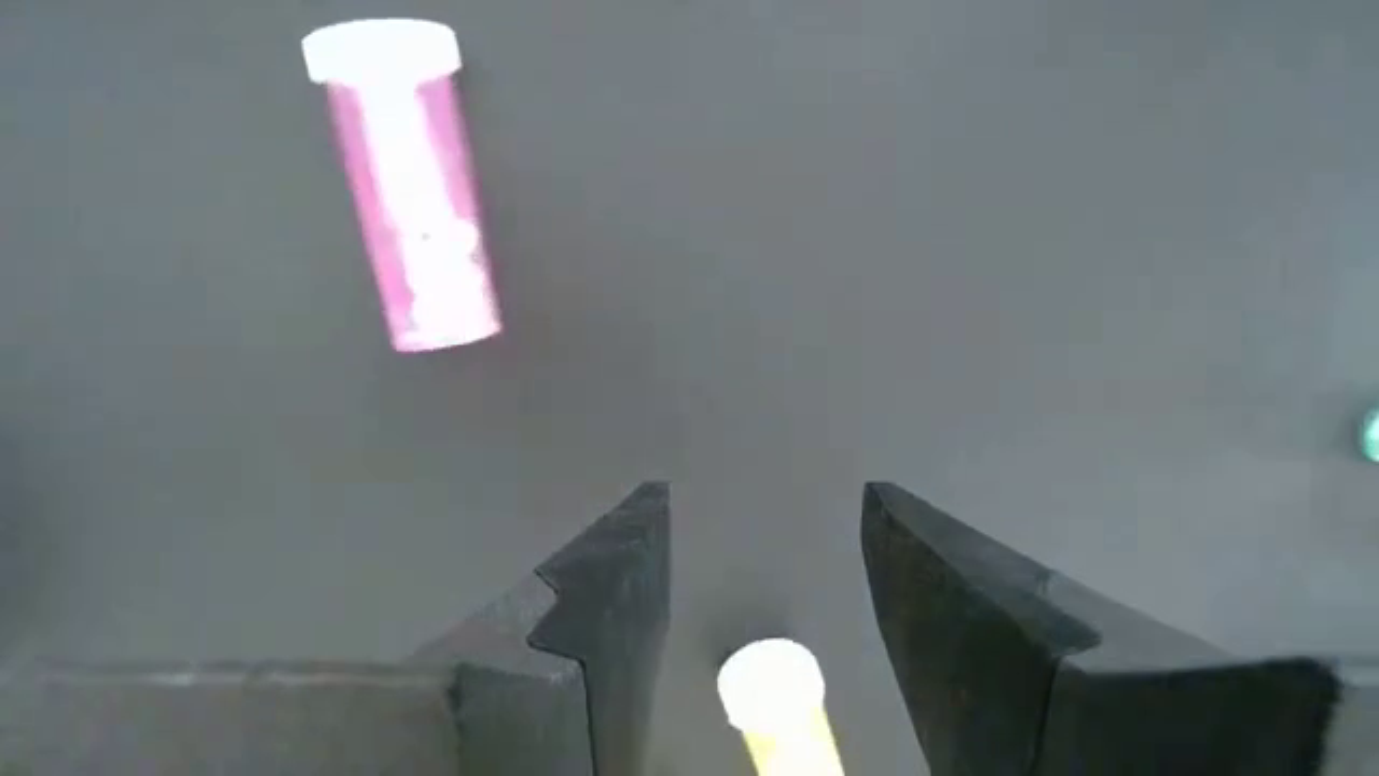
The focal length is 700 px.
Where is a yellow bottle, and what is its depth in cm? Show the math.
Pixel: (770, 708)
Opposite edges: (729, 723), (824, 702)
Apparent size = √((824 − 729)² + (723 − 702)²) = 97 px
Actual size ≈ 2.8 cm
Depth = focal length × actual size ÷ apparent size = 700 × 2.8 ÷ 97 = 20.2 cm
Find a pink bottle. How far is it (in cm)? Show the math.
Pixel: (410, 177)
Opposite edges: (353, 196), (472, 166)
Apparent size = √((472 − 353)² + (196 − 166)²) = 123 px
Actual size ≈ 2.6 cm
Depth = focal length × actual size ÷ apparent size = 700 × 2.6 ÷ 123 = 14.8 cm
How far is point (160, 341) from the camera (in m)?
0.147
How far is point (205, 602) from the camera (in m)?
0.159
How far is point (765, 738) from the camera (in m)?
0.188
